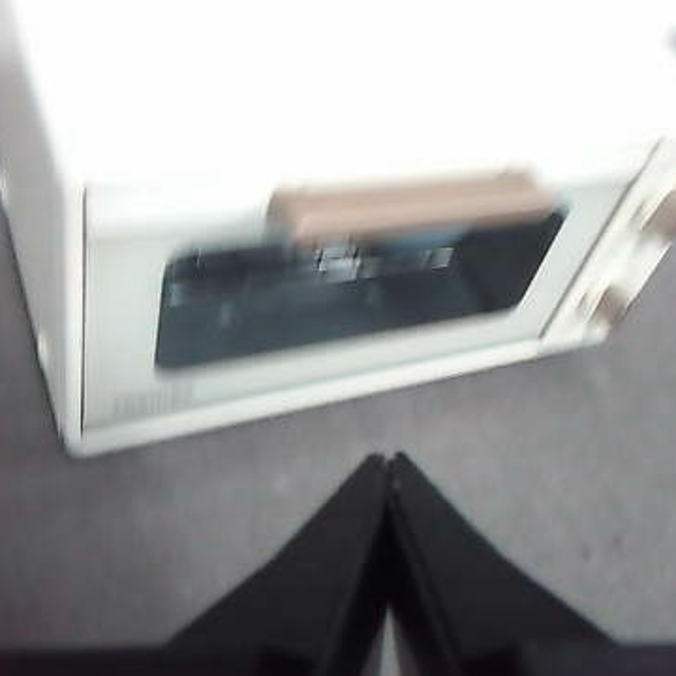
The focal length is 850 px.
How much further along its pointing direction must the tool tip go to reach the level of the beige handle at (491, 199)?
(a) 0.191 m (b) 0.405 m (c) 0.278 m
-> c
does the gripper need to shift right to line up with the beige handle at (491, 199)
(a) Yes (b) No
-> a
